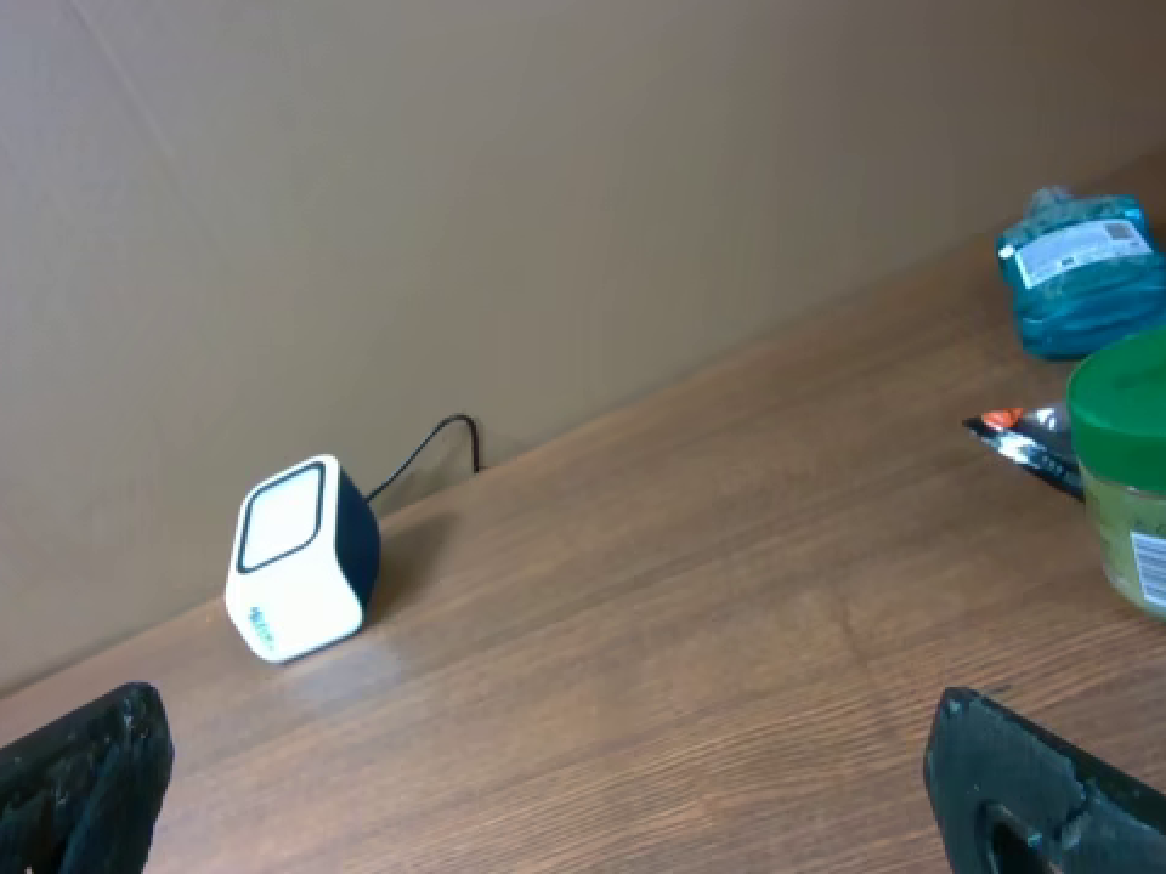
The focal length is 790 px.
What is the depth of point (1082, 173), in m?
0.574
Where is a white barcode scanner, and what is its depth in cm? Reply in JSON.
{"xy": [304, 542], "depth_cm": 52.8}
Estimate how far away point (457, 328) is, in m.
0.616
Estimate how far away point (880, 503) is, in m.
0.390
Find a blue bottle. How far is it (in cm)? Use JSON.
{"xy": [1099, 287], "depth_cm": 40.3}
